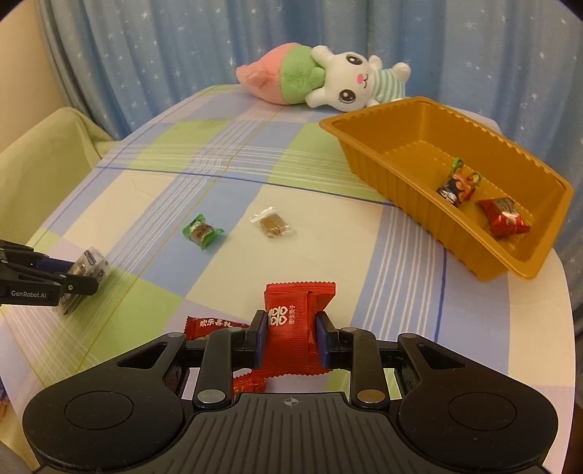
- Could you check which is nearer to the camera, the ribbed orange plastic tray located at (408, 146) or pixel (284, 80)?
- the ribbed orange plastic tray located at (408, 146)
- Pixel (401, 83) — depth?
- 41.4 cm
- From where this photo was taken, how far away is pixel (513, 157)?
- 25.0 cm
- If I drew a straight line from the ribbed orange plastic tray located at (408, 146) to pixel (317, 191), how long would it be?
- 17.5 cm
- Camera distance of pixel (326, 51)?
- 40.2 cm
